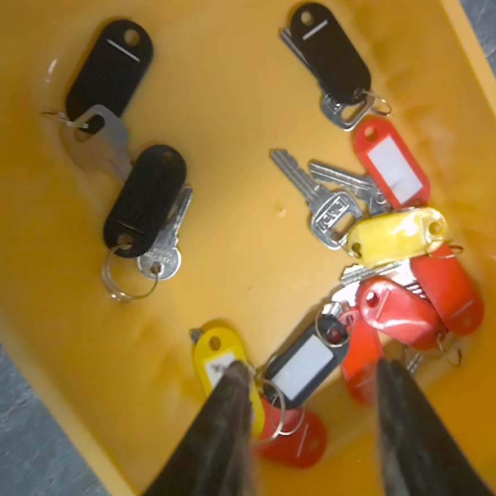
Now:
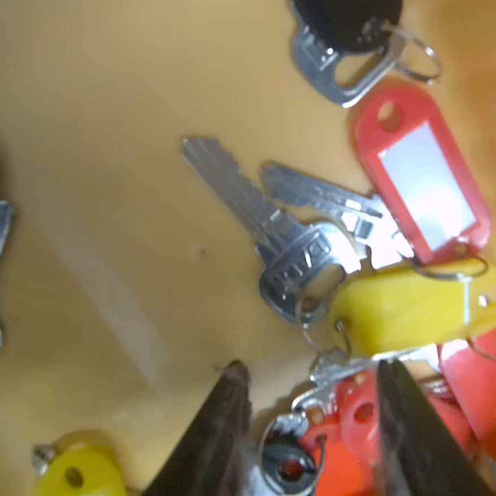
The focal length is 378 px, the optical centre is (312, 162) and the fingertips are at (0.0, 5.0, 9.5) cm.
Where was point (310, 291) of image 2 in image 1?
[337, 228]
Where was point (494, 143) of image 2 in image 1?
[424, 143]
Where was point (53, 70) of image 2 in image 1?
[213, 121]
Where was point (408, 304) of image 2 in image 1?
[391, 233]
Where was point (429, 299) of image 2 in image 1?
[402, 230]
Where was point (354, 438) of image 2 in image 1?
[368, 316]
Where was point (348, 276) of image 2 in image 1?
[356, 219]
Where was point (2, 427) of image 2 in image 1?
[175, 317]
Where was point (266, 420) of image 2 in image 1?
[317, 309]
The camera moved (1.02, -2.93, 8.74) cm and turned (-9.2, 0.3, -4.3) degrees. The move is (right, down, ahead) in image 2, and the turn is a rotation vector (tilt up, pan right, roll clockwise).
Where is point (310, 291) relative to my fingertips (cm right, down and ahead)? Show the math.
Match in image 1: (337, 228)
Lens distortion: small
Corrected for the turn = (337, 228) rotated by (9.2, -0.3, 4.3) degrees = (332, 168)
Shift in y = 168 - 291 = -123 px
Pixels from centre = 168 - 162 = 6 px
Depth = (focal length × move down - pixels from centre × move ahead) / shift = (378 × (-2.93) - 6 × 8.74) / (-123) = (-1107.54 - 52.44) / (-123) = -1159.98 / (-123) = 9.4 cm
Right of the camera ≈ 0.0 cm
Down from the camera ≈ 3.0 cm
Offset = (right, down, depth) - fingertips = (0.0, 3.0, 9.4) - (0.0, 5.0, 9.5) = (0.0, -2.0, -0.1) cm
Would the fingertips close on that exact spot? no
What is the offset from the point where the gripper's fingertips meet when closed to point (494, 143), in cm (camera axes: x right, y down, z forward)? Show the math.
Match in image 1: (424, 143)
Lens distortion: small
Corrected for the turn = (424, 143) rotated by (9.2, -0.3, 4.3) degrees = (427, 90)
Shift in x = 427 - 494 = -67 px
Pixels from centre = 427 - 312 = 115 px
Depth = (focal length × move right - pixels from centre × move ahead) / shift = (378 × 1.02 - 115 × 8.74) / (-67) = (385.56 - 1005.1) / (-67) = -619.54 / (-67) = 9.2 cm
Right of the camera = (x - centre x) × depth / focal length = (494 - 312) × 9.2 / 378 = 4.4 cm
Down from the camera = (y - centre y) × depth / focal length = (143 - 162) × 9.2 / 378 = -0.5 cm
Offset = (right, down, depth) - fingertips = (4.4, -0.5, 9.2) - (0.0, 5.0, 9.5) = (4.4, -5.5, -0.3) cm
Would the fingertips close on that exact spot? no
